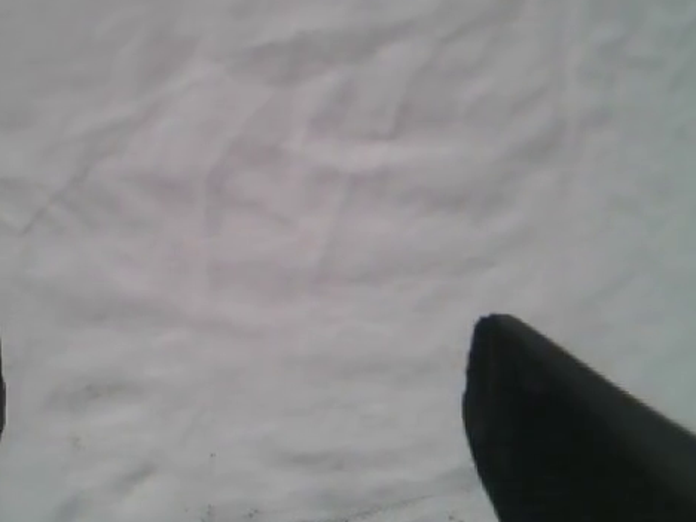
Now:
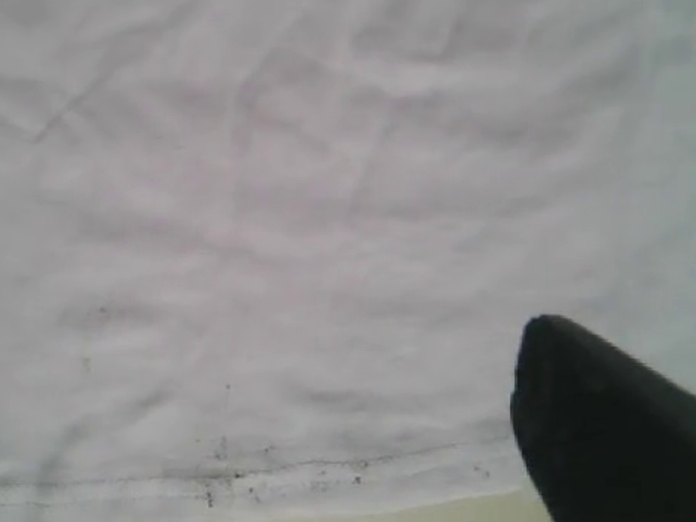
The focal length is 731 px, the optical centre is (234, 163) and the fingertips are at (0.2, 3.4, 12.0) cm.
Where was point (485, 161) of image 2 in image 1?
[434, 227]
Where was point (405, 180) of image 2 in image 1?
[364, 249]
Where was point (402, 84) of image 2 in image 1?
[356, 161]
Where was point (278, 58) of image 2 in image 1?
[243, 145]
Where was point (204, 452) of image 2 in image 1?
[192, 521]
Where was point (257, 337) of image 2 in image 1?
[237, 404]
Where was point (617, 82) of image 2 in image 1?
[547, 151]
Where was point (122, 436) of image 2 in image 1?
[113, 510]
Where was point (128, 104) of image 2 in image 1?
[107, 195]
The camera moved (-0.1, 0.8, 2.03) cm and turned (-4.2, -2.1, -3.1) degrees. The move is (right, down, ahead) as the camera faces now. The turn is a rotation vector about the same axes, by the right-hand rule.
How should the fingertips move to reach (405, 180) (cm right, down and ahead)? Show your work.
In image 1: (364, 249)
Lens distortion: small
Without the rotation = (364, 249) rotated by (4.2, 2.1, 3.1) degrees = (388, 203)
Disparity in y = 203 - 180 = 23 px
Pixels from centre = 203 - 163 = 40 px
Depth = (focal length * move down - pixels from centre * move ahead) / disparity = (731 * 0.8 - 40 * 2.03) / 23 = (584.8 - 81.2) / 23 = 503.6 / 23 = 21.9 cm
Right of the camera = (x - centre x) * depth / focal length = (405 - 234) * 21.9 / 731 = 5.1 cm
Down from the camera = (y - centre y) * depth / focal length = (180 - 163) * 21.9 / 731 = 0.5 cm
From the fingertips = (right, down, depth) - fingertips = (5.1, 0.5, 21.9) - (0.2, 3.4, 12.0) = (4.9, -2.9, 9.9) cm
Between the fingers? no
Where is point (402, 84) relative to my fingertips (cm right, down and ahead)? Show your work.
In image 1: (356, 161)
Lens distortion: small
Without the rotation = (356, 161) rotated by (4.2, 2.1, 3.1) degrees = (385, 115)
Disparity in y = 115 - 84 = 31 px
Pixels from centre = 115 - 163 = -48 px
Depth = (focal length * move down - pixels from centre * move ahead) / disparity = (731 * 0.8 - (-48) * 2.03) / 31 = (584.8 - (-97.44)) / 31 = 682.24 / 31 = 22.0 cm
Right of the camera = (x - centre x) * depth / focal length = (402 - 234) * 22.0 / 731 = 5.1 cm
Down from the camera = (y - centre y) * depth / focal length = (84 - 163) * 22.0 / 731 = -2.4 cm
From the fingertips = (right, down, depth) - fingertips = (5.1, -2.4, 22.0) - (0.2, 3.4, 12.0) = (4.9, -5.8, 10.0) cm
Between the fingers? no
